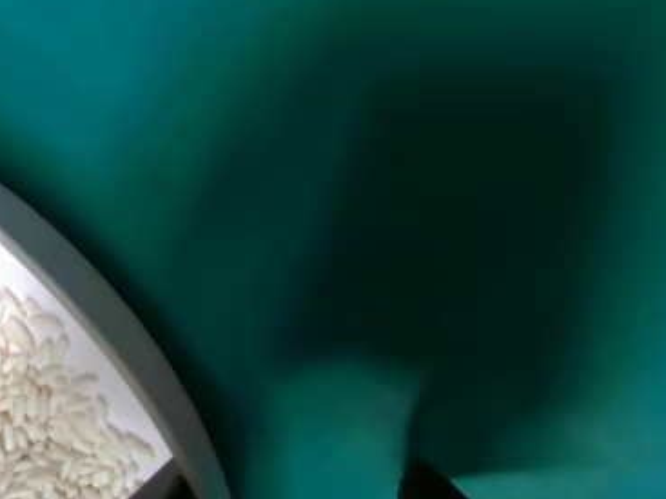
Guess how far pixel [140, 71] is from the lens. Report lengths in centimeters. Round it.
9
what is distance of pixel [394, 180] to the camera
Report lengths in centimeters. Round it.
9
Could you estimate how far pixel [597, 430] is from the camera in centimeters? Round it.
9
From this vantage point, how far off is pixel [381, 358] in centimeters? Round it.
10
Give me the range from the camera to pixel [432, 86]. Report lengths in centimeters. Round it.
8
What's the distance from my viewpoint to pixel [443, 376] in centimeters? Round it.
10
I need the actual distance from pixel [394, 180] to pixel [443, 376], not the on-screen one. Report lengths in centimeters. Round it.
3
